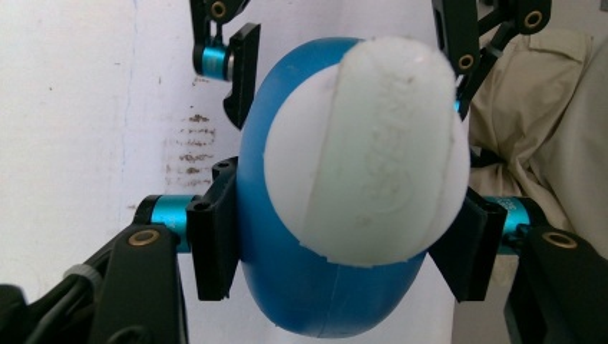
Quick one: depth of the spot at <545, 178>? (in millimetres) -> 402 millimetres
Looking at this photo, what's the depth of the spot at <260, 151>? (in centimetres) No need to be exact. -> 8 centimetres
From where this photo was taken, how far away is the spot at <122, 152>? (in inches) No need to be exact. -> 11 inches
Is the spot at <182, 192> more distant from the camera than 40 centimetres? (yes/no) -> no
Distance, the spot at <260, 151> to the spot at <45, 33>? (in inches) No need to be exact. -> 12 inches
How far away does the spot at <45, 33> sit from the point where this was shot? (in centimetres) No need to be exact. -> 27 centimetres
